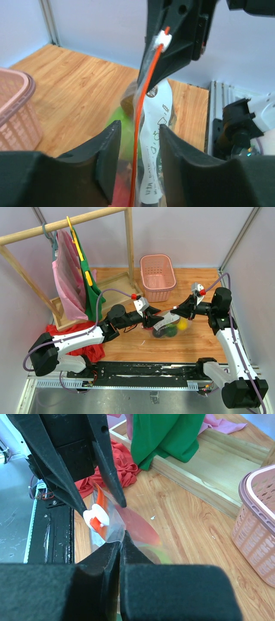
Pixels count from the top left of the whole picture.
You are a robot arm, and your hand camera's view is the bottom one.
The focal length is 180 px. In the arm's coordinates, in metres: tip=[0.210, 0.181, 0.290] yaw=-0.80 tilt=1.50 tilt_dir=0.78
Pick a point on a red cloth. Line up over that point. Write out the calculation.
Red cloth: at (121, 471)
Going straight down, the gripper lands at: (141, 598)
Offset right in the image: about -0.046 m
Offset up in the image: about 0.352 m
Image right, in the arm's axes = (cos(yaw), sin(yaw)) = (cos(-0.80), sin(-0.80)) = (0.697, -0.717)
Image up, in the arm's axes = (-sin(yaw), cos(yaw)) = (0.717, 0.697)
Move = offset right * image right + offset up * image up = -0.046 * (0.697, -0.717) + 0.352 * (0.717, 0.697) = (0.220, 0.278) m
New position = tip + move = (0.210, 0.181) + (0.220, 0.278) = (0.430, 0.459) m
Distance to move = sqrt(0.220^2 + 0.278^2) = 0.355 m
Lined up to begin with (within 0.02 m)? 0.355 >= 0.02, so no
